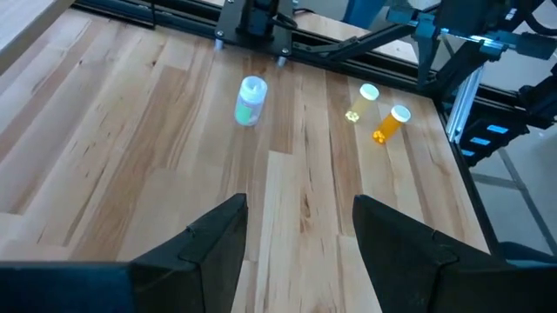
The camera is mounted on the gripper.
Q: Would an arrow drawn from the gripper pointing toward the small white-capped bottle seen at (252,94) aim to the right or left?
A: left
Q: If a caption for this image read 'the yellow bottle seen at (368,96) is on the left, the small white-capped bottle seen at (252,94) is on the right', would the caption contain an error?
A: yes
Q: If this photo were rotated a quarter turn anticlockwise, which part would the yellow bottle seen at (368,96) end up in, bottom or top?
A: top
